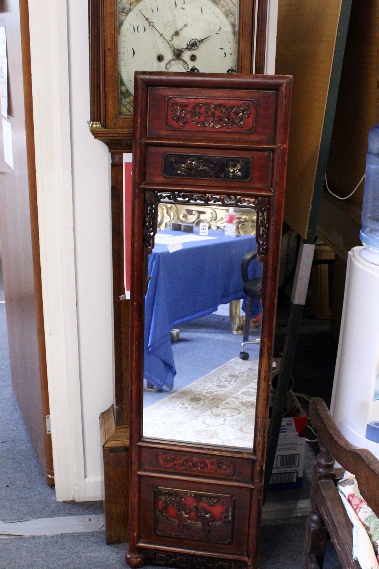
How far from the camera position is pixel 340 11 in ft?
6.03

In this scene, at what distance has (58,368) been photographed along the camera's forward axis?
222 centimetres

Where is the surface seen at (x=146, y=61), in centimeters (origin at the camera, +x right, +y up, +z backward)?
(-12, 62, -177)

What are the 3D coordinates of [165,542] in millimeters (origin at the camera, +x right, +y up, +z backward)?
(-77, -825, -1988)

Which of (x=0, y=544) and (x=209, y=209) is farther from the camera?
(x=0, y=544)

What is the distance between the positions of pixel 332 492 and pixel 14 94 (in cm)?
167

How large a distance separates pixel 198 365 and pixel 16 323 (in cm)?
122

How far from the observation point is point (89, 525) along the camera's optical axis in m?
2.22

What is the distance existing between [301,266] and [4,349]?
7.03ft

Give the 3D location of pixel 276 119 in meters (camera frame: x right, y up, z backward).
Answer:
(0.22, 0.42, -1.62)

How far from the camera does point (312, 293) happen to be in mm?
4159

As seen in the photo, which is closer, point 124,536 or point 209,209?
point 209,209

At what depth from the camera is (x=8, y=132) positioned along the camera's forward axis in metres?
2.45

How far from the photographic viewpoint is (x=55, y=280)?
7.01 ft

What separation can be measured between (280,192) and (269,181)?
41mm

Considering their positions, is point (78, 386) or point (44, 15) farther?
point (78, 386)

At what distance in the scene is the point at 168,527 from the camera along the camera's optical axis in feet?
6.46

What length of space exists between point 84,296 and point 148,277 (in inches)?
17.6

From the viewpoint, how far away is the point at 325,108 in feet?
6.21

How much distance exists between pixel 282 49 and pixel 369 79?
1.74 feet

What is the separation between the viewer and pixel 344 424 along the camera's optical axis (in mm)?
1994
